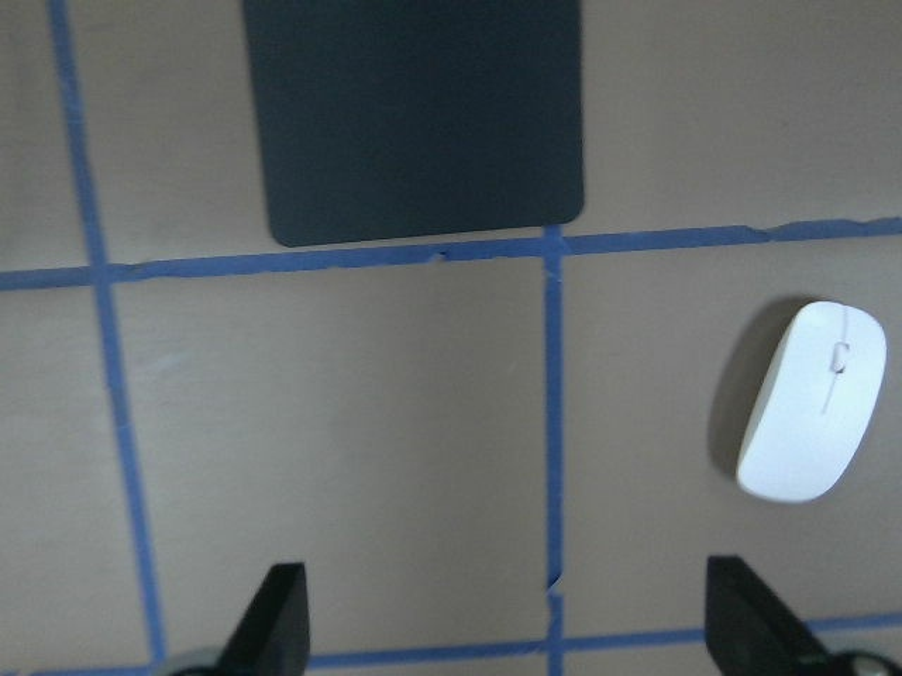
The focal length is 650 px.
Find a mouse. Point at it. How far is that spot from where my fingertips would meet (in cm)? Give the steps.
Where the fingertips would meet: at (503, 578), depth ≈ 16.0 cm
Mouse: at (815, 402), depth ≈ 34.1 cm
Forward = object depth - fingertip depth = 34.1 - 16.0 = 18.1 cm
Right of the fingertips ≈ 17.6 cm
Down from the fingertips ≈ -2.4 cm
Total distance = sqrt(forward^2 + right^2 + down^2) = sqrt(18.1^2 + 17.6^2 + (-2.4)^2) = 25.4 cm
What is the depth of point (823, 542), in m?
0.385
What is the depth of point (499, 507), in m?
0.375
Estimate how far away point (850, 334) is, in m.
0.340
